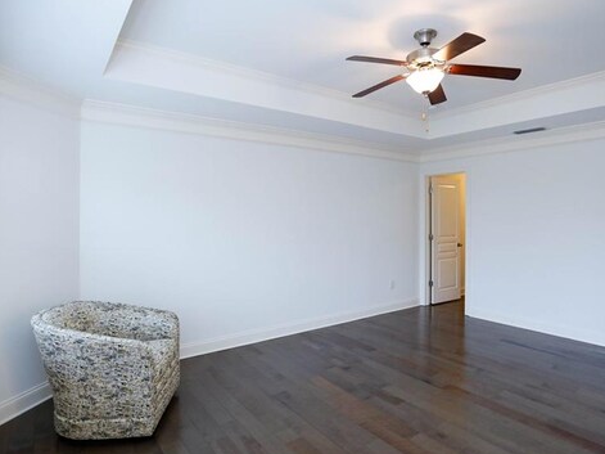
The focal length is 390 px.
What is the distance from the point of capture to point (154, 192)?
4065 mm

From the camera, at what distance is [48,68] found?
2919 millimetres

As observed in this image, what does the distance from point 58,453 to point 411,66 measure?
344cm

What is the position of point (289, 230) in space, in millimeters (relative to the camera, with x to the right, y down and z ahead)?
(-151, 41, 5025)

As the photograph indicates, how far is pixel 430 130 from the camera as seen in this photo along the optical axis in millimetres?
5163

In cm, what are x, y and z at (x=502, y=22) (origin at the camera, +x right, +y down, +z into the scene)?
(141, -143, 259)

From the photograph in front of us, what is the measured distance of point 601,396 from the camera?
3176 millimetres

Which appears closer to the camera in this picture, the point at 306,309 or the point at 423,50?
the point at 423,50

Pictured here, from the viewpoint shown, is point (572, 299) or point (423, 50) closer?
point (423, 50)

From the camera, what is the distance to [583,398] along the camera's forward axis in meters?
3.15

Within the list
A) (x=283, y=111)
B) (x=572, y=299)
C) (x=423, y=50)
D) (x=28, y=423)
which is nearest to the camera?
(x=423, y=50)

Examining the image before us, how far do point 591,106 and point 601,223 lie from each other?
5.03 ft

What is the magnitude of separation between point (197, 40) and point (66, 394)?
2636 millimetres

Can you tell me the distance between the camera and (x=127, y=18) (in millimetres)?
2645

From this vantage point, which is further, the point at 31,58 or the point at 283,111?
the point at 283,111

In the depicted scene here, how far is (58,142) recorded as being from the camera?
11.4 feet

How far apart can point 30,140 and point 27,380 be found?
1874 mm

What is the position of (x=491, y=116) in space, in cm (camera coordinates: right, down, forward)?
(223, -131, 441)

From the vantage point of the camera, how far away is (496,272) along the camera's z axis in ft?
17.9

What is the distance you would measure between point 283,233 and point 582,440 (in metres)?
3.48

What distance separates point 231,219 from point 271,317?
1.32 metres

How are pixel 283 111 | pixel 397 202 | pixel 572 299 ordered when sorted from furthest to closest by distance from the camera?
pixel 397 202, pixel 572 299, pixel 283 111

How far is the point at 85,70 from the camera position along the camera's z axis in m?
2.93
